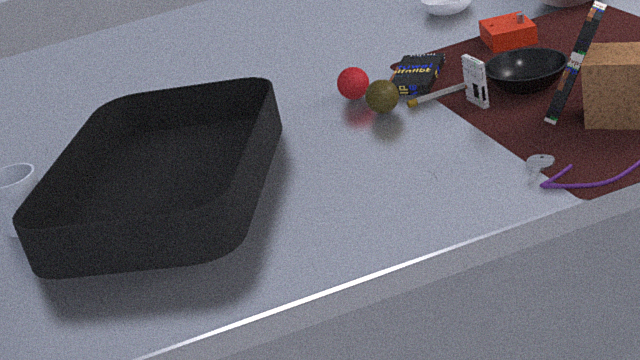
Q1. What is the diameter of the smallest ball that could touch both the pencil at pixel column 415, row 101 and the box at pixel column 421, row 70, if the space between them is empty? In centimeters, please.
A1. 1.5

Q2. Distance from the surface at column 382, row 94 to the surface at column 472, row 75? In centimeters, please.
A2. 10.3

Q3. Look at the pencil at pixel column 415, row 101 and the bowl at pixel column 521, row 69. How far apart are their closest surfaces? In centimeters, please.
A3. 1.4

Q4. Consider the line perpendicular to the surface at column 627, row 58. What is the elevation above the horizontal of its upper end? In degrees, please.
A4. 90

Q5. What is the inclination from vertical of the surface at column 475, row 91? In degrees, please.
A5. 0

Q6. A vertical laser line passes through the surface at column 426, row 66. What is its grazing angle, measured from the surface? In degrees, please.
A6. 90

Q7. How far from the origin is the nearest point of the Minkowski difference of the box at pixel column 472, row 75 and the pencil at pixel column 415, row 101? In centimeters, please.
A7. 2.3

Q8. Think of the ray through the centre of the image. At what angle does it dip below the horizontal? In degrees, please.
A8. 27

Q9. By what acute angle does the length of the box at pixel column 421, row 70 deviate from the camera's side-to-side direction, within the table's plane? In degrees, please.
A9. 72

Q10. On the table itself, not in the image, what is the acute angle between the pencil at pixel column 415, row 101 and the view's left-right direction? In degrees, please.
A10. 19

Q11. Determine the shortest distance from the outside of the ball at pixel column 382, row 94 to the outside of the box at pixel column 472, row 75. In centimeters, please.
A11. 7.6

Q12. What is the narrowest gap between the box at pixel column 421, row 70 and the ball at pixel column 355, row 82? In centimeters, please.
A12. 2.0

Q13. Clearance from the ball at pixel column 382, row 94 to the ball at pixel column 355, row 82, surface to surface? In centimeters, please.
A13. 2.5

